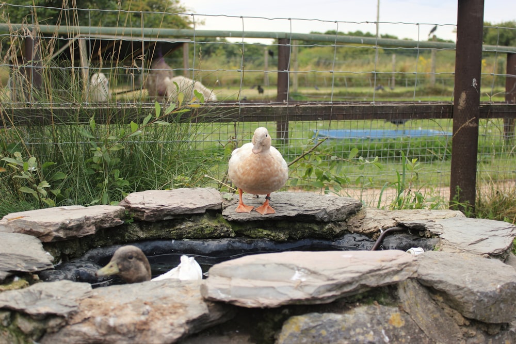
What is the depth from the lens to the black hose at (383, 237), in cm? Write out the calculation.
Edge pixels: (371, 250), (402, 227)
True span across the view ≈ 24.5 cm
Span in pixels = √((402 − 371)² + (250 − 227)²) = 39 px
Focal length ≈ 480 px
Distance = focal length × true span ÷ span in pixels = 480 × 24.5 ÷ 39 = 301.5 cm
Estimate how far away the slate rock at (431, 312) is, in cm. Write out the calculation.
Edge pixels: (399, 282), (455, 343)
True span across the view ≈ 37.1 cm
Span in pixels = √((455 − 399)² + (343 − 282)²) = 83 px
Distance = focal length × true span ÷ span in pixels = 480 × 37.1 ÷ 83 = 214.6 cm
